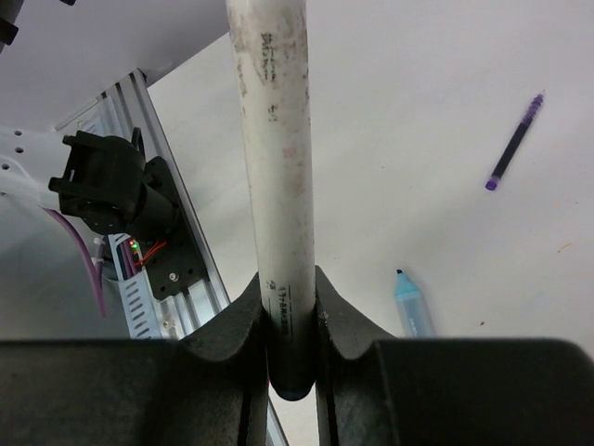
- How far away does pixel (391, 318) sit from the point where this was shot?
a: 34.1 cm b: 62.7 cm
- a
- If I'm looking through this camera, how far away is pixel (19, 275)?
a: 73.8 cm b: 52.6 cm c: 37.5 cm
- b
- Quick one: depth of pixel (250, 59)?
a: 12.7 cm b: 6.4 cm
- b
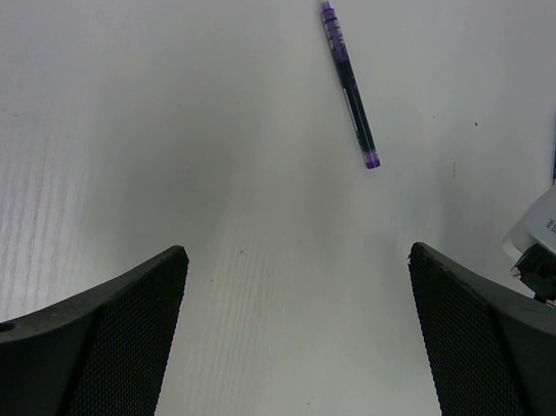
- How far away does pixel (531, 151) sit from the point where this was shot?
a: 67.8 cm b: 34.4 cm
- b
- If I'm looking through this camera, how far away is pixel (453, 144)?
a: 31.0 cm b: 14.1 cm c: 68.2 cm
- a
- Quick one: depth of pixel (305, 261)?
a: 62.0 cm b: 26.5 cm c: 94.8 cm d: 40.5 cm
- b
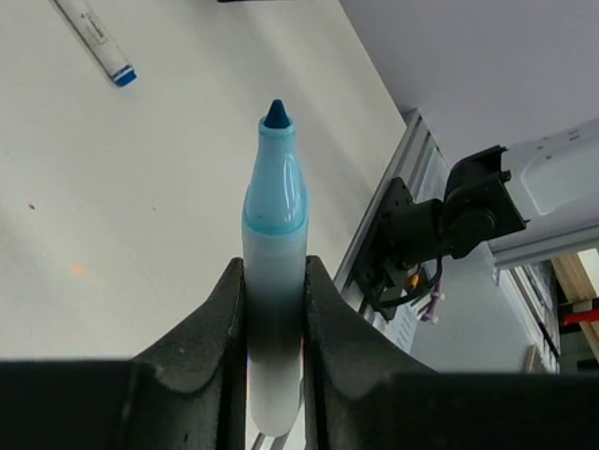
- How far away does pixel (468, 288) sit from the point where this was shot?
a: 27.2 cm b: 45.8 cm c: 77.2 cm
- c
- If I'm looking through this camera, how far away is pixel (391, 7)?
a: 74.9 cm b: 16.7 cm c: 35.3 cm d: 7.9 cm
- a
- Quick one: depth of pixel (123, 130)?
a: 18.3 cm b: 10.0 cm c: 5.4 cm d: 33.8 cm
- d
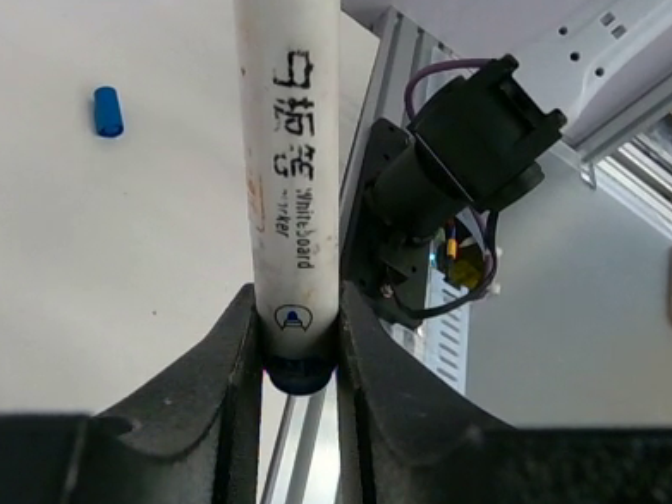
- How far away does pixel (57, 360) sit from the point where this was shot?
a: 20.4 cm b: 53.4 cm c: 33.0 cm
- c
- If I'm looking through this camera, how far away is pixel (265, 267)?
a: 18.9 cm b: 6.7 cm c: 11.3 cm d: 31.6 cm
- c
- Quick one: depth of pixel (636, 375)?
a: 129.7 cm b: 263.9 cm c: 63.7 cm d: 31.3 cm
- c
